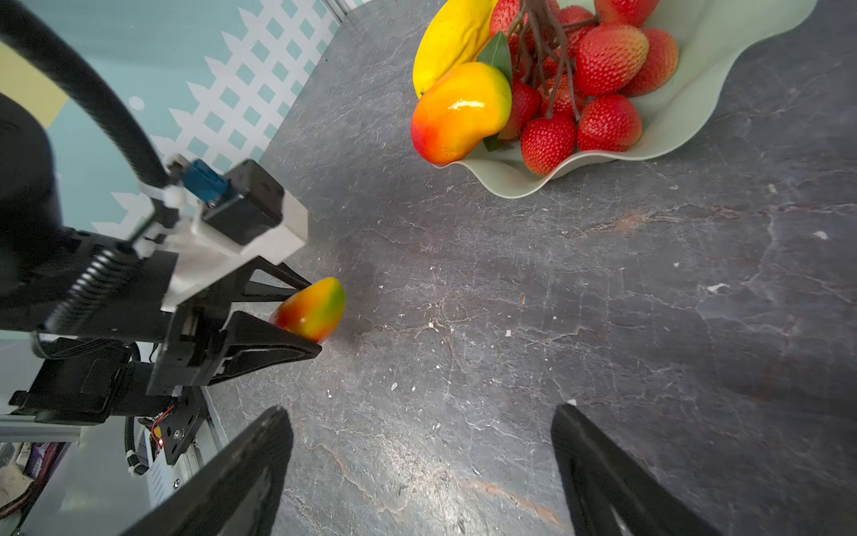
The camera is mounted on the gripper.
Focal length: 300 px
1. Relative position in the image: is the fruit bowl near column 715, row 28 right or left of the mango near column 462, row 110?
right
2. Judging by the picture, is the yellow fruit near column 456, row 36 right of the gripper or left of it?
right
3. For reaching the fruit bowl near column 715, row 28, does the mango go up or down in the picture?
up
